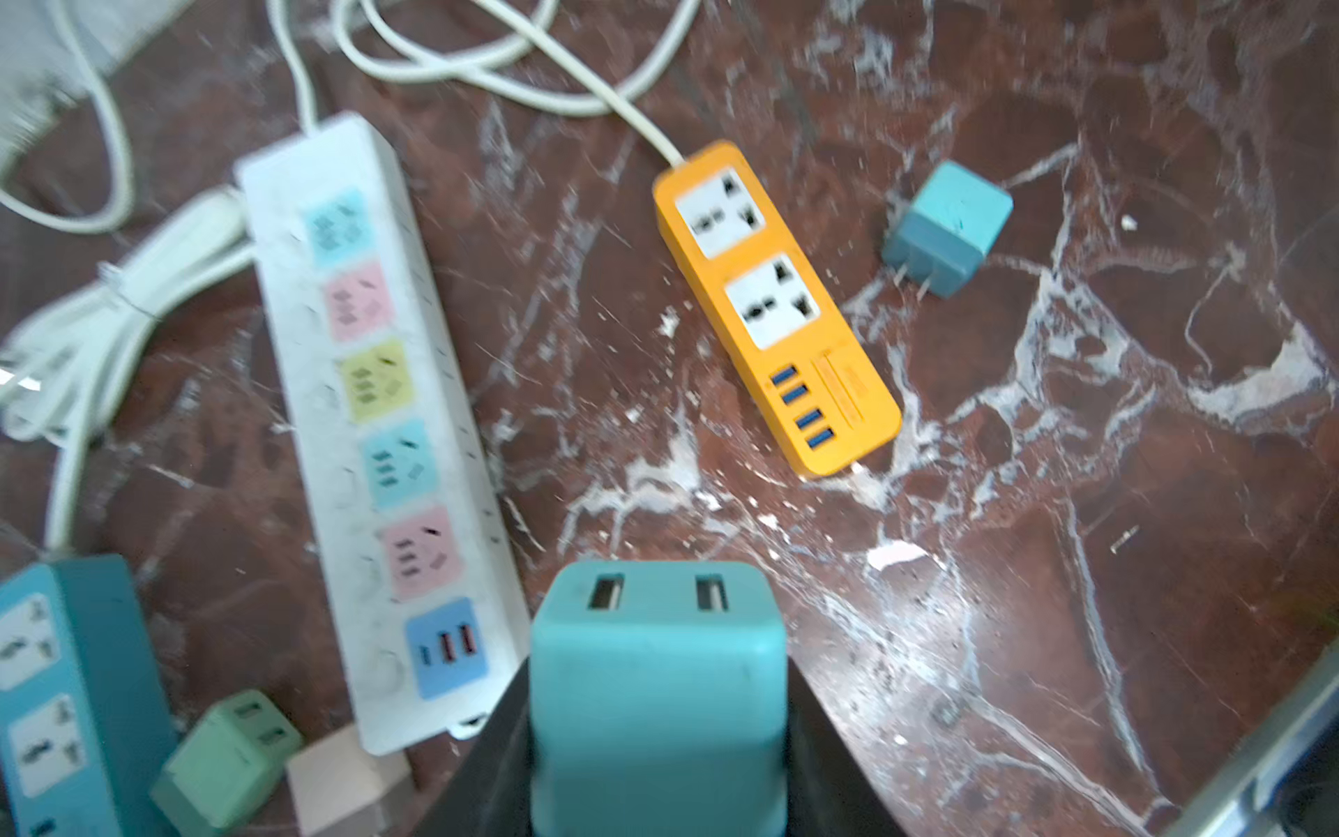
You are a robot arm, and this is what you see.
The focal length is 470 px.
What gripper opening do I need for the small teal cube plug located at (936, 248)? 41 millimeters
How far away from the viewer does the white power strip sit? 225 millimeters
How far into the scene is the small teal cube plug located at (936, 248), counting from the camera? 224 millimeters
